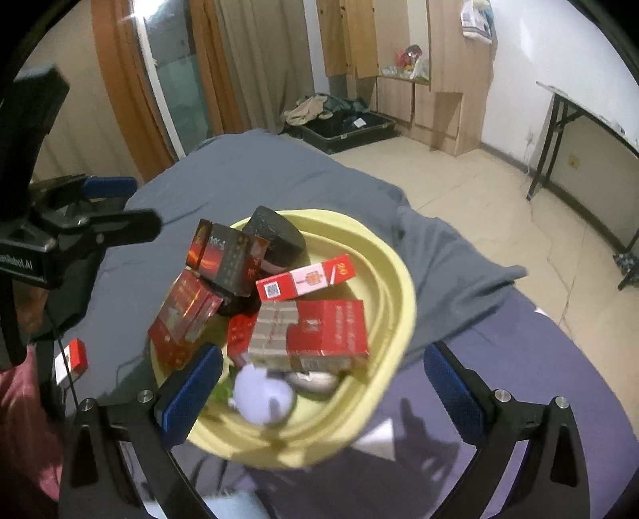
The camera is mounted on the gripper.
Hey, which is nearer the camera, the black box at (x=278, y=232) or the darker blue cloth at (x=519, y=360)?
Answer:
the darker blue cloth
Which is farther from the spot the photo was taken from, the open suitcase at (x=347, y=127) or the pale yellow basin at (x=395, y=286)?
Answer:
the open suitcase
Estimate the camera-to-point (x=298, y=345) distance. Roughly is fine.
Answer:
around 7 in
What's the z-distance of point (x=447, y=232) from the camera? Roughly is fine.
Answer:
around 10 in
